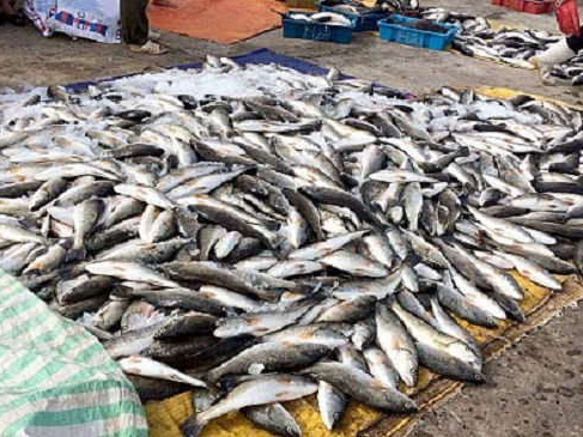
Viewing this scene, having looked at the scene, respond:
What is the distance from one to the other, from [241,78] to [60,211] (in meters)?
2.98

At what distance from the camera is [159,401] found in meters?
2.69

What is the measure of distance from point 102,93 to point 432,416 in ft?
13.2

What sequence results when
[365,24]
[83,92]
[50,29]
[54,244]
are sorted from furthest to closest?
[365,24] > [50,29] > [83,92] > [54,244]

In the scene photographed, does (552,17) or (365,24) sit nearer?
(365,24)

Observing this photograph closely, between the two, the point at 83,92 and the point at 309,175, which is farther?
the point at 83,92

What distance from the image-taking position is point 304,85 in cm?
617

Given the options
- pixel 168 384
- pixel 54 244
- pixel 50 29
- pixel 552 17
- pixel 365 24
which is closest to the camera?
pixel 168 384

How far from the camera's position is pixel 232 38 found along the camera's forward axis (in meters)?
8.48

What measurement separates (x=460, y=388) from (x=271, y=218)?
134 centimetres

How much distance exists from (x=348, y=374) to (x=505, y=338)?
947 millimetres

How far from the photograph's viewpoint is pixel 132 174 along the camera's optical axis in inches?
155

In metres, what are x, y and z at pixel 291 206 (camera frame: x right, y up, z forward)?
(0.00, 0.06, 3.74)

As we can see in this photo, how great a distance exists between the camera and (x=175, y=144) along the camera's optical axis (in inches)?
169

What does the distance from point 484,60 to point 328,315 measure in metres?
6.43

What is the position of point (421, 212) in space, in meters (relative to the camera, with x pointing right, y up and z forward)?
(0.75, 0.03, 3.99)

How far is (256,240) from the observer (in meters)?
3.49

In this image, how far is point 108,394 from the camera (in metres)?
2.30

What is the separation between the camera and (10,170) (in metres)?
4.07

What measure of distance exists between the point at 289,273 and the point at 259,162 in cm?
107

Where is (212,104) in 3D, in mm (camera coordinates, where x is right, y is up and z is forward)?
(-588, 847, 5161)

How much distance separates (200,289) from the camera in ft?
10.2

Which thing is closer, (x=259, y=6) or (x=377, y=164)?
(x=377, y=164)
